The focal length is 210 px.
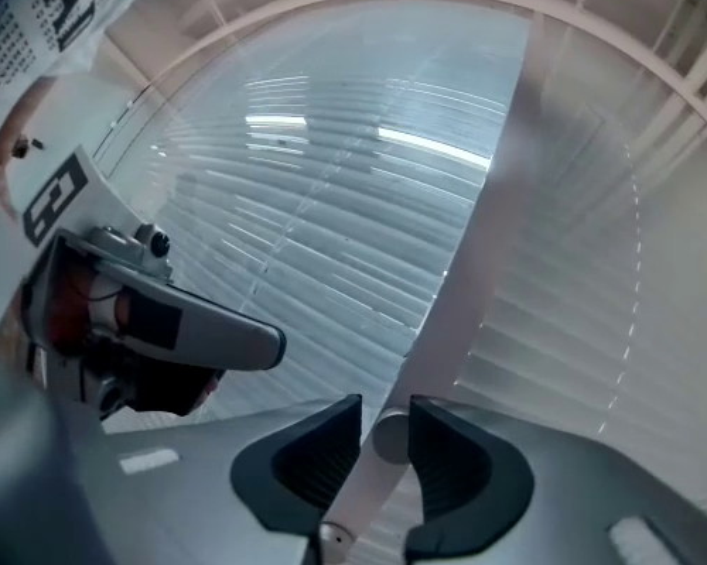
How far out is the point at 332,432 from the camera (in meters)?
0.086

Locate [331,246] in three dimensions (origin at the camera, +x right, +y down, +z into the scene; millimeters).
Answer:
(-22, -35, 210)

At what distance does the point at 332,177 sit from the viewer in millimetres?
234

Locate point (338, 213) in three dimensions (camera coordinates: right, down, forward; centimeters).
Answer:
(-1.6, -7.1, 21.7)

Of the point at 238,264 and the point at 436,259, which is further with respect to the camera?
the point at 238,264

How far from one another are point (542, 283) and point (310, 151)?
30.1 cm

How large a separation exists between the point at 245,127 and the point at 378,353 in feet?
1.425

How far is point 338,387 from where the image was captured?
0.551 feet

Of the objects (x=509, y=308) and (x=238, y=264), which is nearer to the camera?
(x=509, y=308)

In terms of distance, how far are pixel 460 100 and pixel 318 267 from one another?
0.283 meters

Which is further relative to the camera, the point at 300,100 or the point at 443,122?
the point at 300,100

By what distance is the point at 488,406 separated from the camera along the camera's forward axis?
13.1 centimetres

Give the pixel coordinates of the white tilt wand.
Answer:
(379,459)

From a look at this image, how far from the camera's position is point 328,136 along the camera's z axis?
0.256 metres

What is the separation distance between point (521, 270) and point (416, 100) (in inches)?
10.15

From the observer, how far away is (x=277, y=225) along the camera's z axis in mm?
240

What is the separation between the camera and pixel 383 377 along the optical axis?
16.1 cm

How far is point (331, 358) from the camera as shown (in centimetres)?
17.9
